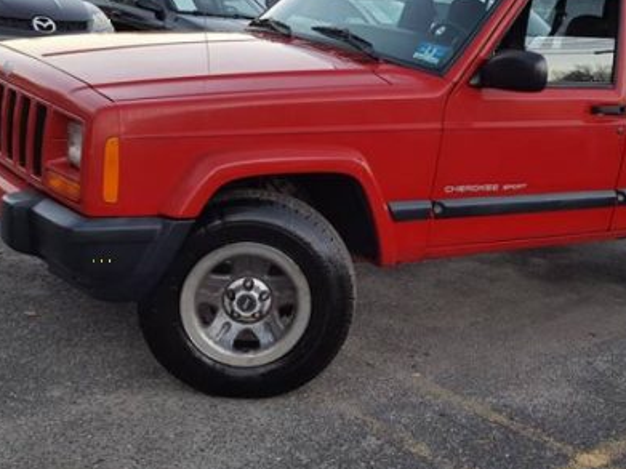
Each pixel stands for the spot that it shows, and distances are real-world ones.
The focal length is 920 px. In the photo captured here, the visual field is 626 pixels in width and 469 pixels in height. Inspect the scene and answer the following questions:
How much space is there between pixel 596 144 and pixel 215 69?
1.89 metres

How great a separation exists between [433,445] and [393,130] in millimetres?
1268

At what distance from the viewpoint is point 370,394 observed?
3.92 meters

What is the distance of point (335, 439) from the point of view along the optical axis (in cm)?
352

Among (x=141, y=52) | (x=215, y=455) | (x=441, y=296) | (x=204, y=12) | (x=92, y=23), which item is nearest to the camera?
(x=215, y=455)

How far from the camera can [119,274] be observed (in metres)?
3.48

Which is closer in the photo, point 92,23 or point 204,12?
point 92,23

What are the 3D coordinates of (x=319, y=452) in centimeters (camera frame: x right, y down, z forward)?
(3, 79, 343)

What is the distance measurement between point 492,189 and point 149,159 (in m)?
1.58

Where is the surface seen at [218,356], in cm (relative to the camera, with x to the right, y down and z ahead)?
(-37, 48, 378)

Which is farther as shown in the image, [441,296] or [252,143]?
[441,296]

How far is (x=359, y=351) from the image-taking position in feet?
14.3

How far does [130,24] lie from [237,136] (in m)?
8.27

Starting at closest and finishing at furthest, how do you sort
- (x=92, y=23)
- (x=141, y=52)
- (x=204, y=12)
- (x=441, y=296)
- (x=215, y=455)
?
(x=215, y=455), (x=141, y=52), (x=441, y=296), (x=92, y=23), (x=204, y=12)

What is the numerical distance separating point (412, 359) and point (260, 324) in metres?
0.87

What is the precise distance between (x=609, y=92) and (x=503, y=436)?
1.80 m

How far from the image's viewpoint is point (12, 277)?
496cm

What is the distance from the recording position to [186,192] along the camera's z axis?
347 cm

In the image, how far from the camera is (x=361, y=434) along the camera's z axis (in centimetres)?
357

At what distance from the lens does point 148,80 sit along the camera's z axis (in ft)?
11.7

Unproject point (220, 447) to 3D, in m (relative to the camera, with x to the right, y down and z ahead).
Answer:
(-0.33, 0.77, 3.44)

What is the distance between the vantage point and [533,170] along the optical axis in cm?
420

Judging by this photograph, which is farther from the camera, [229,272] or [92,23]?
[92,23]
